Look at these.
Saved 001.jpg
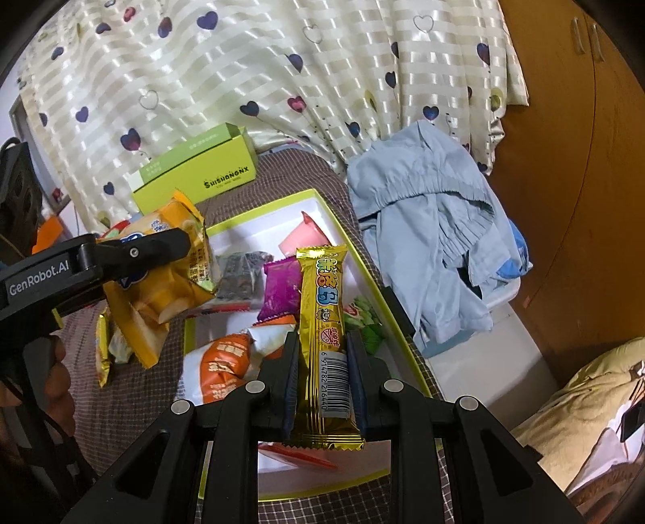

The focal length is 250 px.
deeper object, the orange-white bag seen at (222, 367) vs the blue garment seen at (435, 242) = The blue garment.
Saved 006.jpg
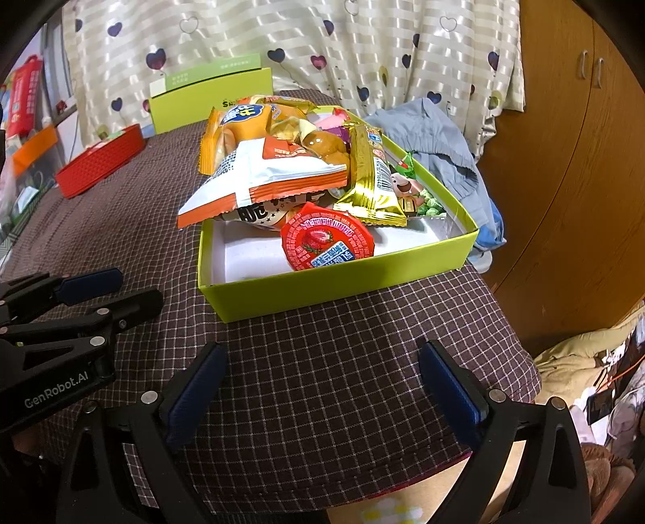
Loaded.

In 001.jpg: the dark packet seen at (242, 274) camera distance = 0.205 m.
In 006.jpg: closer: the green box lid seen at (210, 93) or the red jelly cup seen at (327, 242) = The red jelly cup.
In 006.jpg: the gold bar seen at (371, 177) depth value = 0.120 m.
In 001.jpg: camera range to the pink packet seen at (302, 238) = 0.224 m.
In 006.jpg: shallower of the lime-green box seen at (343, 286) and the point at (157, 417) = The point at (157, 417).
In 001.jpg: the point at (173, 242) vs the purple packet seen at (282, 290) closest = The point at (173, 242).
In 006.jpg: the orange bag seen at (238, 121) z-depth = 0.141 m.
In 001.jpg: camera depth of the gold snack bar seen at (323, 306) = 0.133 m.
